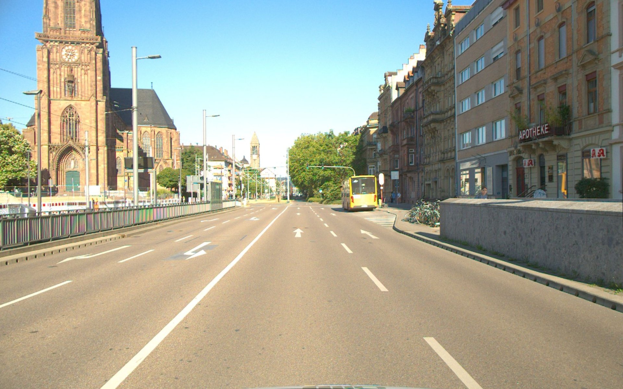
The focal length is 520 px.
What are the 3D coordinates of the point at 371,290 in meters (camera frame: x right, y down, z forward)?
(0.93, 1.61, 8.86)

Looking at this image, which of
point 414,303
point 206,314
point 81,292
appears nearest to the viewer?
point 206,314

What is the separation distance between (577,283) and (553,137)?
24.6m

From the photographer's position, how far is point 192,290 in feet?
28.8

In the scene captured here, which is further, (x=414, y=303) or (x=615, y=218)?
(x=615, y=218)

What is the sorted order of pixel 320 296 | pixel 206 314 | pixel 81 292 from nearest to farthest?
pixel 206 314
pixel 320 296
pixel 81 292

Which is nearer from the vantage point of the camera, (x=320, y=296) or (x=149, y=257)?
(x=320, y=296)

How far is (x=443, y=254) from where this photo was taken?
14599mm

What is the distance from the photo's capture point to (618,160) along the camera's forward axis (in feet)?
87.5

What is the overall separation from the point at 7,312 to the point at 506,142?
38.8 meters

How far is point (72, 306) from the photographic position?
314 inches

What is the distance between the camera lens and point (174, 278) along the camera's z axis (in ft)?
33.7

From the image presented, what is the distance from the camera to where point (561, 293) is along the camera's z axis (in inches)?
344

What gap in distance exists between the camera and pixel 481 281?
9.91 metres

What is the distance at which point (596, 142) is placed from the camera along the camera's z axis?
2833 cm

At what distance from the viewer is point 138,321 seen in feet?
22.0

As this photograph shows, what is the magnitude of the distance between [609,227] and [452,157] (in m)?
47.0

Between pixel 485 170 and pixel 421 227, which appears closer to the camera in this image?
pixel 421 227

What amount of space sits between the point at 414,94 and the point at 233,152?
25.3 metres

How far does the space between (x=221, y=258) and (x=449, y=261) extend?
5.73m

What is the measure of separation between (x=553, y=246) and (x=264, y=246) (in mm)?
8696

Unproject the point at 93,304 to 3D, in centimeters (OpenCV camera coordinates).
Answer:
(-335, 163, 787)

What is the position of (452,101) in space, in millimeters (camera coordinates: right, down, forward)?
(14508, -9084, 55876)
